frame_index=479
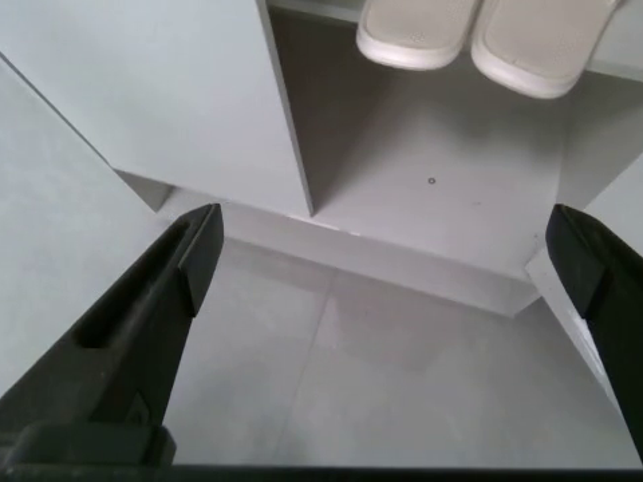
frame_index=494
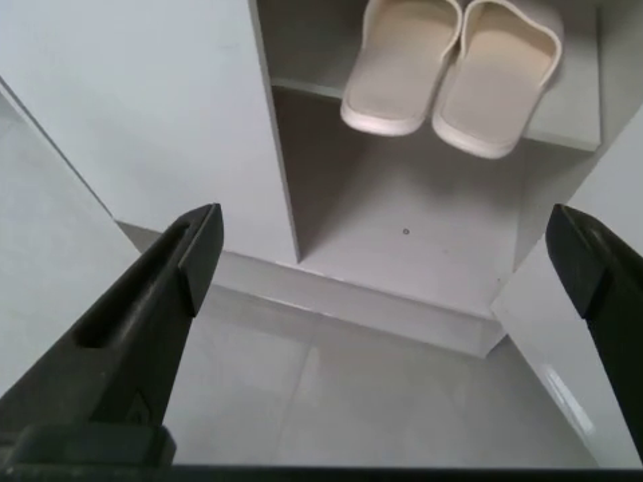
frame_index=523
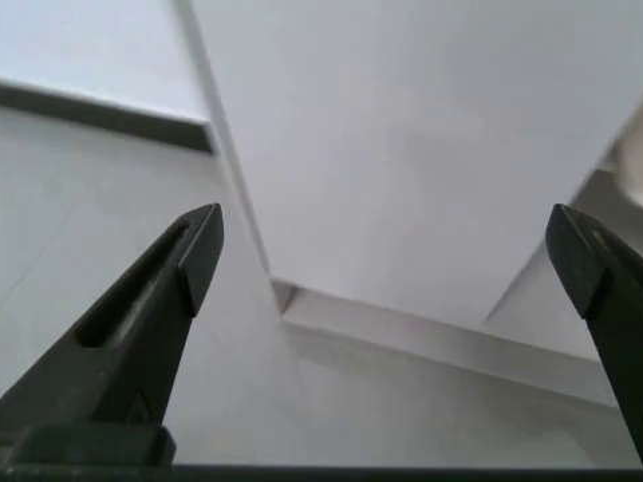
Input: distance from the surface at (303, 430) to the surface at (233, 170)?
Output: 399mm
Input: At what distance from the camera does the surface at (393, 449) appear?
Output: 588mm
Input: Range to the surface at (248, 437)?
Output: 614mm
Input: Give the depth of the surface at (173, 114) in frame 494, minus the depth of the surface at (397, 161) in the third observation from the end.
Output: -134mm
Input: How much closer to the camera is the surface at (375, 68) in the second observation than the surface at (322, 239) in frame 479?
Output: 253mm
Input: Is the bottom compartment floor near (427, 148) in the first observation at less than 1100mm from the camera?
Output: Yep
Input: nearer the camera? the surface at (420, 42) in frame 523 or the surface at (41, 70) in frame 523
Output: The surface at (420, 42) in frame 523
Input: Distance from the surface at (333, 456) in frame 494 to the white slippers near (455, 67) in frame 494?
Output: 495mm
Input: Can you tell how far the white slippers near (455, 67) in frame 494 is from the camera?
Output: 377mm
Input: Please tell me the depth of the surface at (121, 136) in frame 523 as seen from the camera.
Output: 857mm
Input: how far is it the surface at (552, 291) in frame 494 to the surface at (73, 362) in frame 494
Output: 383mm
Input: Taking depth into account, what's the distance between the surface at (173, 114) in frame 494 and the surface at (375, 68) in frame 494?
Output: 175mm
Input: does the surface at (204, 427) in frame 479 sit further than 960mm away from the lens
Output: Nope
